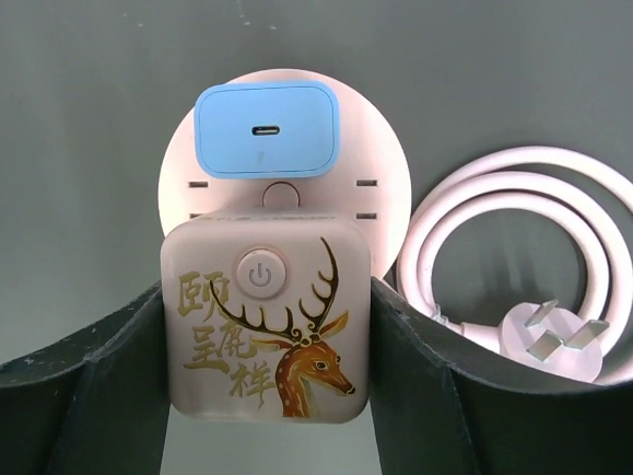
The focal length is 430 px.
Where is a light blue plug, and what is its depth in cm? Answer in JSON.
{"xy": [269, 130], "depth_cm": 13.0}
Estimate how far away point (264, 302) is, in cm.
11.2
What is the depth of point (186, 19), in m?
0.200
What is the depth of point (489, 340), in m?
0.184
